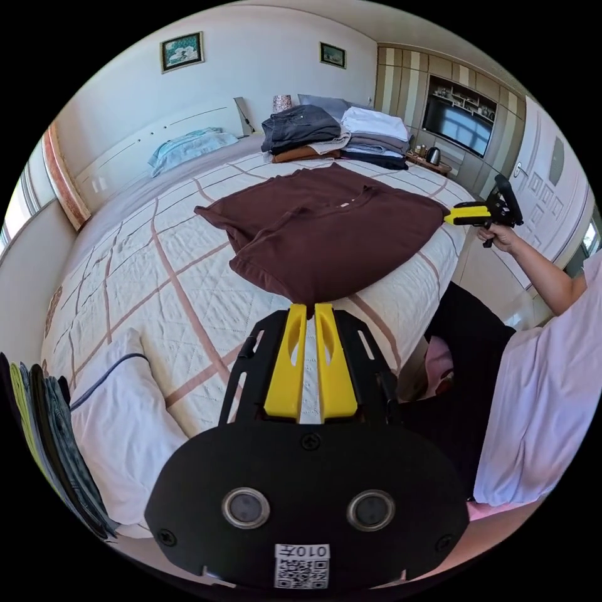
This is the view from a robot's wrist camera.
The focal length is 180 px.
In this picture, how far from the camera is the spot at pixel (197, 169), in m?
0.730 metres
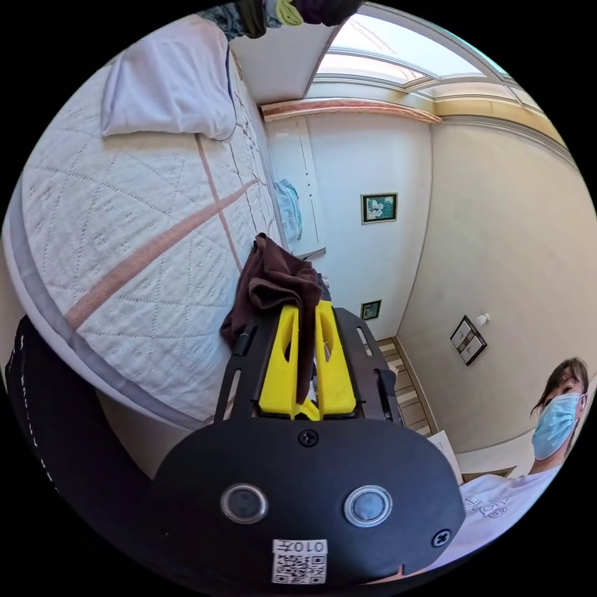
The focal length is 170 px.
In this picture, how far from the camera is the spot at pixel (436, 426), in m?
2.642 metres
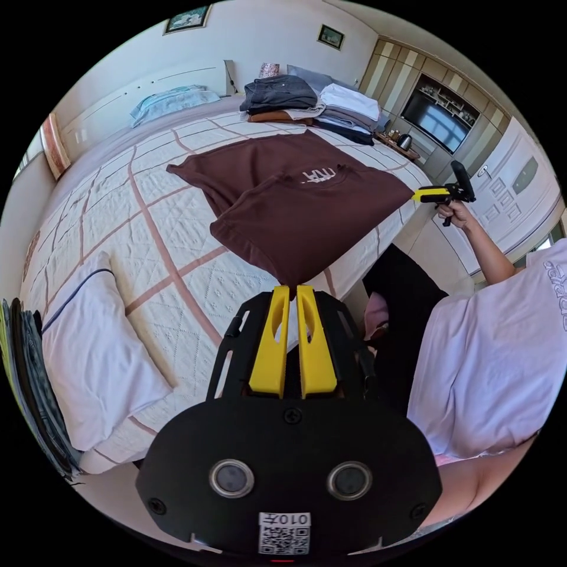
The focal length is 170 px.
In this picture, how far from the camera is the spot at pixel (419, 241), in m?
1.403 metres
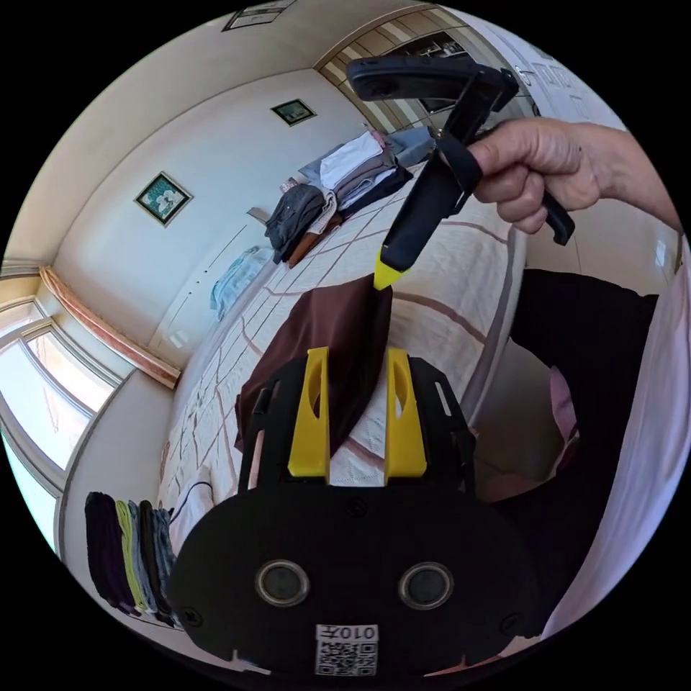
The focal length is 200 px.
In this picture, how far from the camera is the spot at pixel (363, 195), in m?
0.665 metres
